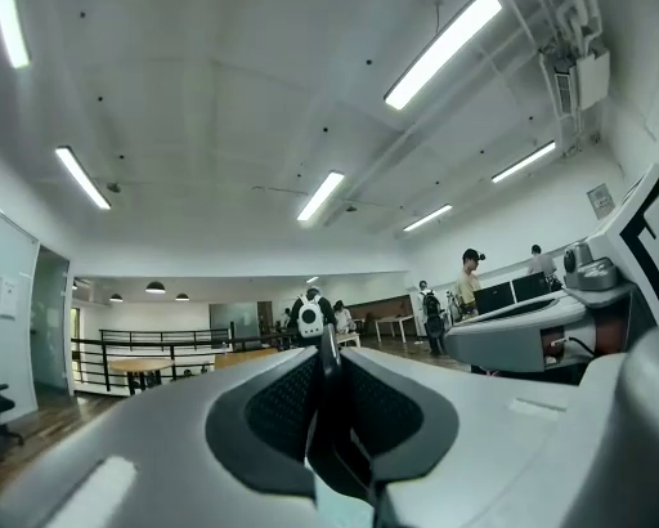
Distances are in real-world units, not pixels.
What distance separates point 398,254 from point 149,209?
6342 mm

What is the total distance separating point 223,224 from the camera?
3516 millimetres

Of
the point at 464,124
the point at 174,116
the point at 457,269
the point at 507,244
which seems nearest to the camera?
the point at 174,116

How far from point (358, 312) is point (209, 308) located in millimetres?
5249

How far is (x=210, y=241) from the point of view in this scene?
3315 mm

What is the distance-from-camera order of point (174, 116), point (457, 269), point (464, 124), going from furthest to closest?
point (457, 269) → point (464, 124) → point (174, 116)

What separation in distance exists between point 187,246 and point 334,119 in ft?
10.638

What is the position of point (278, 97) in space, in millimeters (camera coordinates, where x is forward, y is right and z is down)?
(1777, -594, -1950)

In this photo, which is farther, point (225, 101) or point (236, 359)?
point (236, 359)

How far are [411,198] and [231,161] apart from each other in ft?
11.896

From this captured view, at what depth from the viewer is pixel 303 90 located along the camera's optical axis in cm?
174.1

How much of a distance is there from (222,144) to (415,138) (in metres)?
2.793

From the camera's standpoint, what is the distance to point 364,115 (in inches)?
83.21

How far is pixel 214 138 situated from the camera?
212.2 centimetres

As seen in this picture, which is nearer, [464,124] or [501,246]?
[464,124]

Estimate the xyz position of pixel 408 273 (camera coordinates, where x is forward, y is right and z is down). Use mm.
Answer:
(5788, 2457, 315)

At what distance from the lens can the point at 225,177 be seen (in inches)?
112.15

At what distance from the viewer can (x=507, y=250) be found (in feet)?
11.303

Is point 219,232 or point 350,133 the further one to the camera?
point 219,232

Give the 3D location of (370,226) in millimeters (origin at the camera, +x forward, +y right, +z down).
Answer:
(5089, 1095, -1021)

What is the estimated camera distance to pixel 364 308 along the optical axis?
699.7cm

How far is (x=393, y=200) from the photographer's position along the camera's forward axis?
13.053ft

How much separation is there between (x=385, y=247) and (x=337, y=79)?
4.534m
